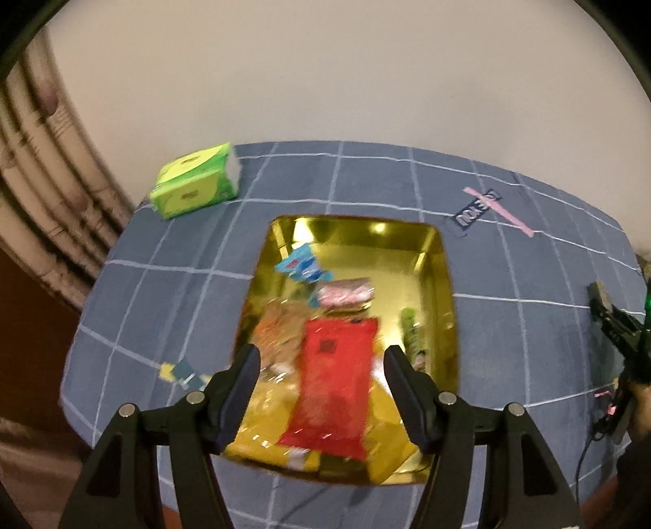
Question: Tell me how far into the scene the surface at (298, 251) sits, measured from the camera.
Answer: 0.247m

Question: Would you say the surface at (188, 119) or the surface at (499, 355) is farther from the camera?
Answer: the surface at (188, 119)

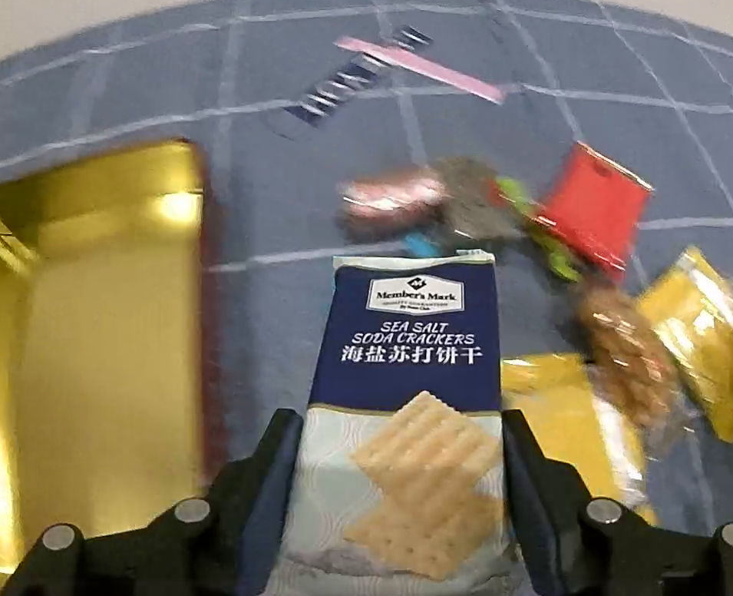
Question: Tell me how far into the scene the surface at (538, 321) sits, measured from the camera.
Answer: 0.237m

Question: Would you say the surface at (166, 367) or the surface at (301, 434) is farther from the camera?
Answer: the surface at (166, 367)

